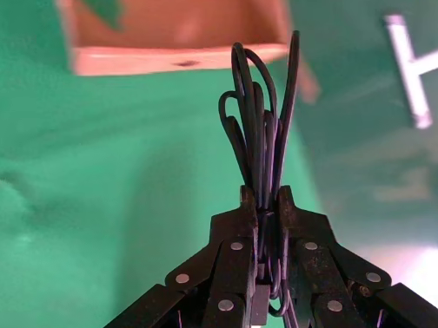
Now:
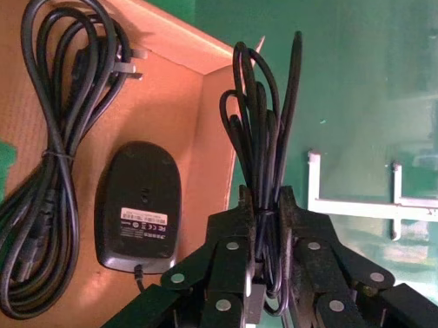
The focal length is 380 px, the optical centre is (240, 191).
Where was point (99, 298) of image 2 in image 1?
[187, 34]
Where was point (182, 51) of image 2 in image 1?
out of view
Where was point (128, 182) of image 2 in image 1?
out of view
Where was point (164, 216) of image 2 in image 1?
out of view
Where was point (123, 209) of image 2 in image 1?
out of view
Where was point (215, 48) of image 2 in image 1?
out of view
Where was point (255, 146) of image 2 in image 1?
moved
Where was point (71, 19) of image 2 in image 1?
out of view
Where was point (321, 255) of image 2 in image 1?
on the gripper
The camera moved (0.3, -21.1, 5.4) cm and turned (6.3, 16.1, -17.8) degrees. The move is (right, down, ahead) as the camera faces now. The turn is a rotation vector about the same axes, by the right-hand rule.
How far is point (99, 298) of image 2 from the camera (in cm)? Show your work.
Same point in image 1: (187, 34)
Lens distortion: small
Corrected for the turn = (187, 34) rotated by (-6.3, -16.1, 17.8) degrees = (124, 47)
Shift in y = 47 - 298 = -251 px
Pixels from centre = 47 - 191 = -144 px
Depth = (focal length * move down - pixels from centre * move ahead) / shift = (380 * (-21.1) - (-144) * 5.4) / (-251) = (-8018 - (-777.6)) / (-251) = -7240.4 / (-251) = 28.8 cm
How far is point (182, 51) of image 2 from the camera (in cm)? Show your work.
Same point in image 1: out of view, so can't triangulate
Depth by eye ≈ 30.6 cm
